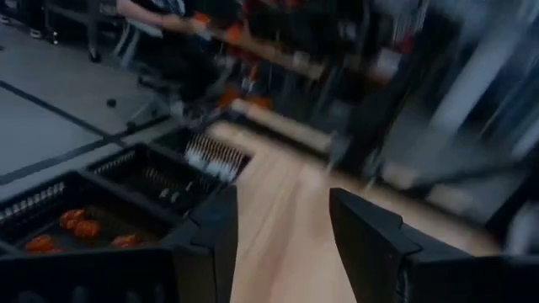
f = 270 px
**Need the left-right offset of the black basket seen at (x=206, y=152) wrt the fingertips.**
Left 0.135 metres

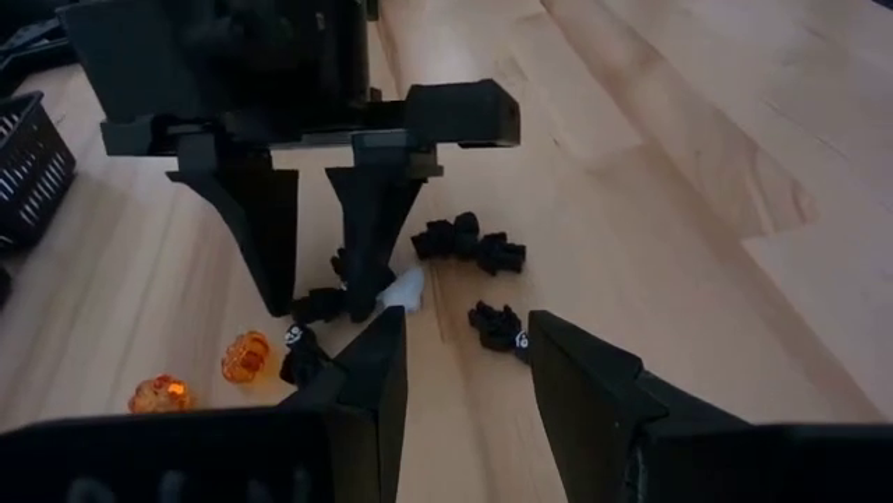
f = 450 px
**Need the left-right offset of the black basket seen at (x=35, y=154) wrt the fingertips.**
Left 0.284 metres

